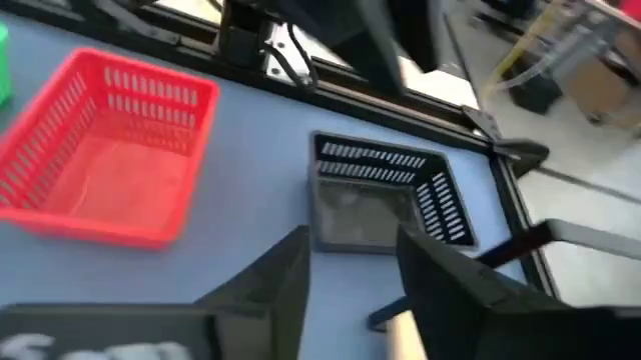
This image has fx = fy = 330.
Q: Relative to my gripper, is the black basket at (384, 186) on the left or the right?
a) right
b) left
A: a)
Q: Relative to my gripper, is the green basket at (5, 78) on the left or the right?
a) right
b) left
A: b)
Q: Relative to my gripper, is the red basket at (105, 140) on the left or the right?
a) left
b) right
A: a)
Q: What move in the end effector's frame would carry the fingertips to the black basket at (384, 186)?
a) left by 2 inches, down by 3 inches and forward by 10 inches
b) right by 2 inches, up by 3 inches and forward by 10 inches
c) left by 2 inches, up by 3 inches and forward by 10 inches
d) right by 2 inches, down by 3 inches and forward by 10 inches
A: d)
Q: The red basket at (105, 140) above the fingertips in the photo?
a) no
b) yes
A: b)
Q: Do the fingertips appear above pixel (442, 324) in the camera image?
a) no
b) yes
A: b)
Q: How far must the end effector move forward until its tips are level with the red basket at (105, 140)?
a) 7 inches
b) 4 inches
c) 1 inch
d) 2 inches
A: a)
